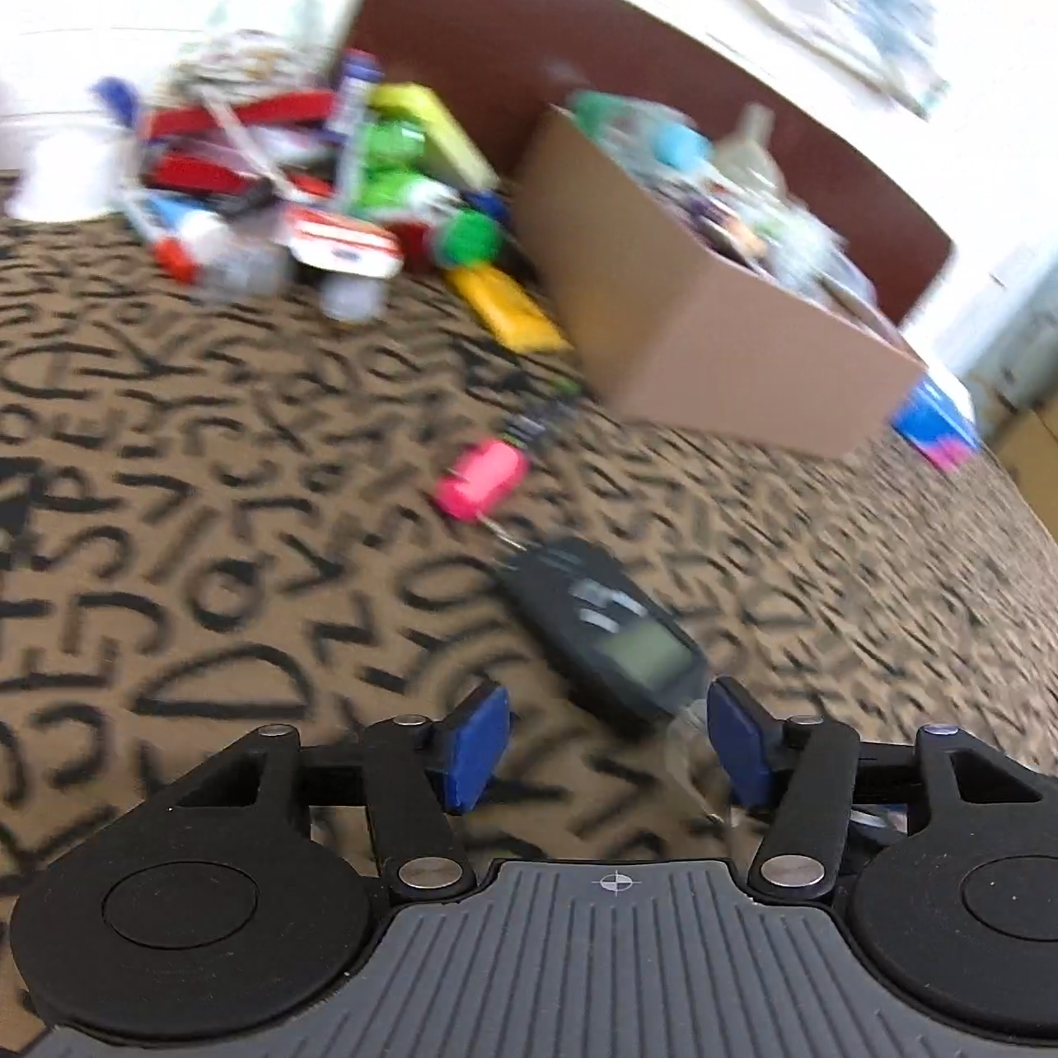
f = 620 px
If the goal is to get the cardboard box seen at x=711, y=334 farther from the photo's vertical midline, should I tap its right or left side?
Left.
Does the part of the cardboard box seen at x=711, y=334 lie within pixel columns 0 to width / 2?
No.
